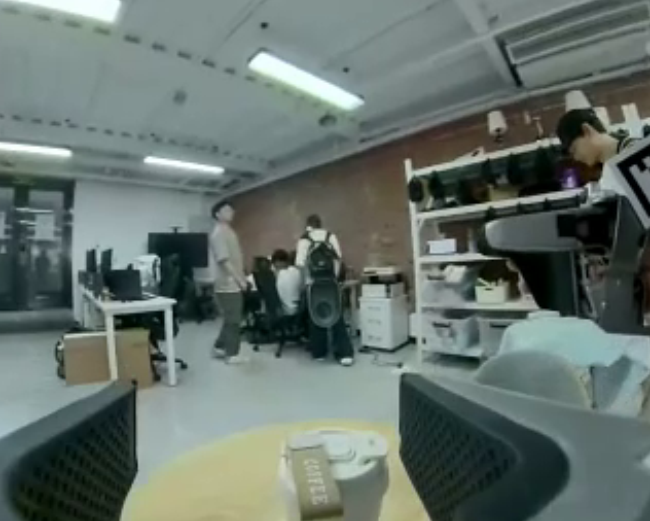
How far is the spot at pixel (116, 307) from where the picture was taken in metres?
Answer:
2.10
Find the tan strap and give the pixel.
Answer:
(315, 482)
